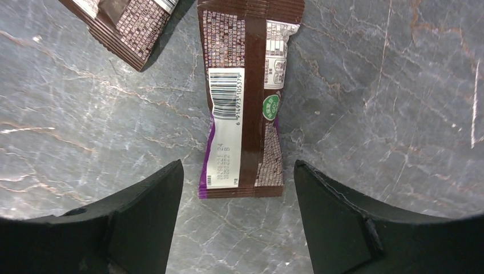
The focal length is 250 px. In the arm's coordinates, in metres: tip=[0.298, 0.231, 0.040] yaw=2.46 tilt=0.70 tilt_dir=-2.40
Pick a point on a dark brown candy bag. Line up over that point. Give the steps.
Dark brown candy bag: at (247, 28)
Where the gripper would land: (236, 160)
Error right in the image ≈ 0.007 m
Error up in the image ≈ 0.080 m
Image right, in the arm's axes = (cos(yaw), sin(yaw)) = (cos(2.46), sin(2.46)) = (-0.777, 0.630)
Image up, in the arm's axes = (-sin(yaw), cos(yaw)) = (-0.630, -0.777)
Move = error right * image right + error up * image up = 0.007 * (-0.777, 0.630) + 0.080 * (-0.630, -0.777) = (-0.056, -0.058) m
Target = tip + move = (0.298, 0.231) + (-0.056, -0.058) = (0.242, 0.173) m
Length of the move = sqrt((-0.056)^2 + (-0.058)^2) = 0.081 m
Lined up already (within 0.02 m)? 0.081 >= 0.02, so no
